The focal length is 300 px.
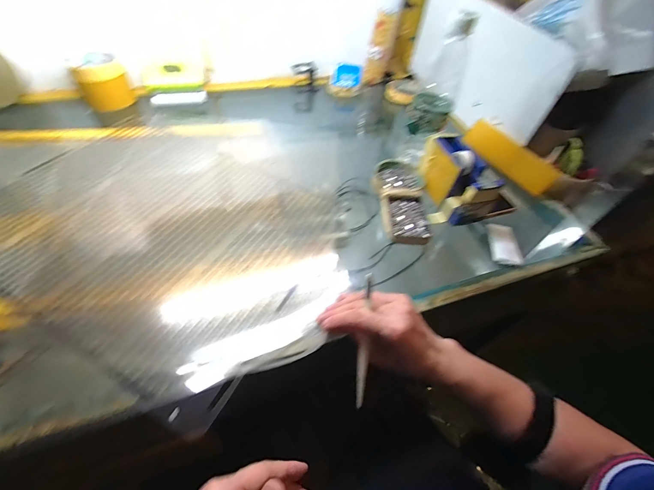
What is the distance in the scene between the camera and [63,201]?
1.384 ft

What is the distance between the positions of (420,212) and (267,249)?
0.23 m

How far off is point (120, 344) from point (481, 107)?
72.9cm

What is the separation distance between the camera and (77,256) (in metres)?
0.37

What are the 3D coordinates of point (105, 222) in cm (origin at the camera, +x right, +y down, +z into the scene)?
(-29.6, -3.0, 40.5)

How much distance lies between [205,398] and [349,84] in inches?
27.87

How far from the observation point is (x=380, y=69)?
2.524ft

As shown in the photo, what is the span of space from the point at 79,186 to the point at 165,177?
11.5 centimetres

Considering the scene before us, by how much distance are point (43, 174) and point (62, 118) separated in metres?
0.23

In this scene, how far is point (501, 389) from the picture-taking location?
1.013 feet

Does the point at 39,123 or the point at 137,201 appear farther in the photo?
the point at 39,123

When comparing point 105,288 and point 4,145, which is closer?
point 105,288

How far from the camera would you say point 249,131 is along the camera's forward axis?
1.825ft

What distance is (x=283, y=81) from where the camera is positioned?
0.73 m

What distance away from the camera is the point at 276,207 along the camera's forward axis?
1.476 ft

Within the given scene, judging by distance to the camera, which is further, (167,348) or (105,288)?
(105,288)

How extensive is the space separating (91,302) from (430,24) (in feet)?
2.83

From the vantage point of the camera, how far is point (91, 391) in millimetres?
282

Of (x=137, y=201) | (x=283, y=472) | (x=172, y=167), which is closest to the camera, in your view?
(x=283, y=472)

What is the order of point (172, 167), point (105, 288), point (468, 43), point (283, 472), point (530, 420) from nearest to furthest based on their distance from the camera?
1. point (283, 472)
2. point (530, 420)
3. point (105, 288)
4. point (172, 167)
5. point (468, 43)

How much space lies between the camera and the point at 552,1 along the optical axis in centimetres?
54.4

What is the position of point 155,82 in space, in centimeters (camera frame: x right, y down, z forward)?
(-34.1, -32.3, 60.2)

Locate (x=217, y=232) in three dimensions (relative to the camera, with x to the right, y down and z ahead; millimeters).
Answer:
(-150, -17, 415)
